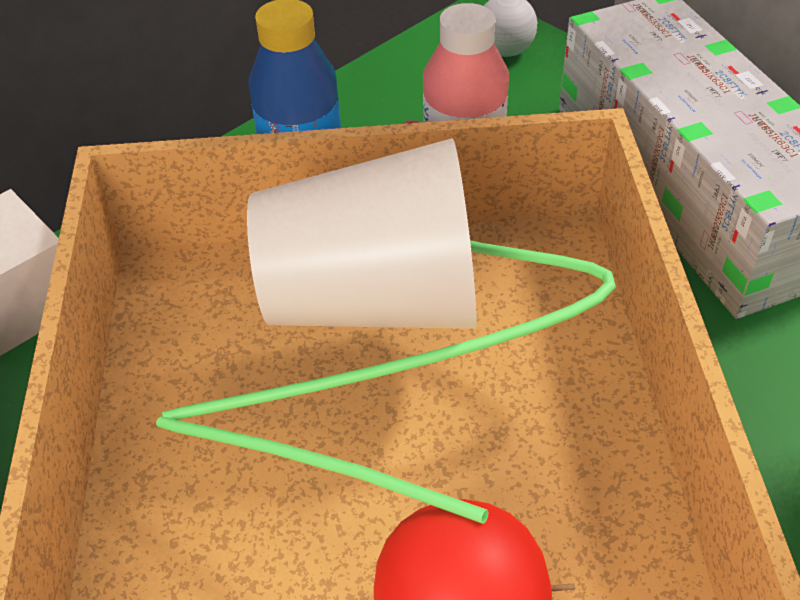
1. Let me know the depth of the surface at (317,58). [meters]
0.532 m or so.
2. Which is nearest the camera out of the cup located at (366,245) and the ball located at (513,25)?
The cup is closer.
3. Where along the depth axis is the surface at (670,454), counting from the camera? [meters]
Looks like 0.484 m.
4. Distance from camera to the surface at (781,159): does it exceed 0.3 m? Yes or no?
Yes
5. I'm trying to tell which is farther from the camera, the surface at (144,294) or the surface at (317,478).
That would be the surface at (144,294).
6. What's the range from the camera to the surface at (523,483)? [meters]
0.476 m, roughly.
